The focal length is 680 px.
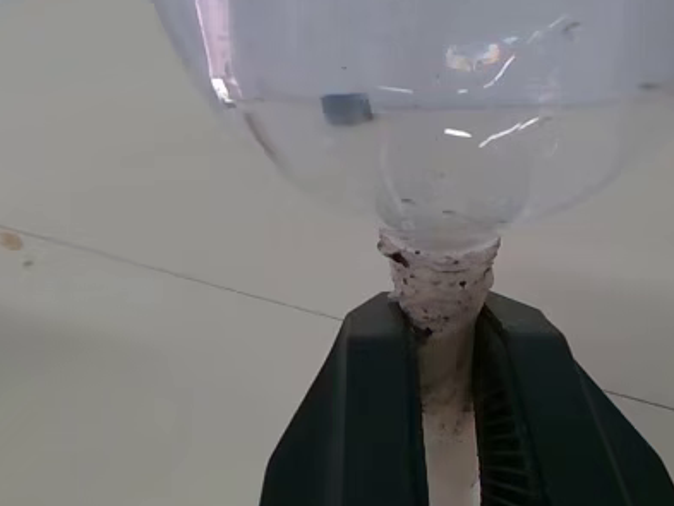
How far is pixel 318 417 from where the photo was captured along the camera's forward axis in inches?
2.70

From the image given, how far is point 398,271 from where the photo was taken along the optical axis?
8.1 centimetres

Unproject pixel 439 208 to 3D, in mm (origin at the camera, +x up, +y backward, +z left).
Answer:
(5, -74, -11)

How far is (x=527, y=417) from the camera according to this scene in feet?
0.217

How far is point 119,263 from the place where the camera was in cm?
26.6

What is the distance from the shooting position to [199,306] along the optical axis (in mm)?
234

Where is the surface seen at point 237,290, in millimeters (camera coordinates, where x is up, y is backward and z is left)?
(-13, -238, 35)

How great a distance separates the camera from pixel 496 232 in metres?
0.077

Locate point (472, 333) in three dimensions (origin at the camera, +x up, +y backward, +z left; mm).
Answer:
(-10, -85, -17)

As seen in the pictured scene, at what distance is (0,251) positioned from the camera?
28.7 centimetres

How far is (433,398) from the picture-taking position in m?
0.087

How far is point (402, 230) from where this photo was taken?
77 millimetres
